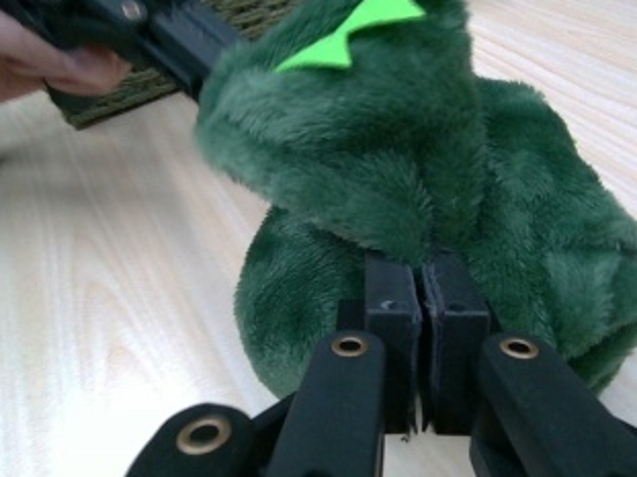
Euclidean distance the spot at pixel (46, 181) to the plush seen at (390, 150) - 10.7 in
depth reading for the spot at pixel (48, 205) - 10.9 in
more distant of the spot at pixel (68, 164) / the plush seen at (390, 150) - the spot at pixel (68, 164)
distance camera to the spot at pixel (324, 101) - 4.4 in
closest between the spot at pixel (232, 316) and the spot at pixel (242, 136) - the spot at pixel (242, 136)
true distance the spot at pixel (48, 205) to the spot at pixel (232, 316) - 6.0 in
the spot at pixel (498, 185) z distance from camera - 4.0 in
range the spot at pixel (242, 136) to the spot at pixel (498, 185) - 2.7 in
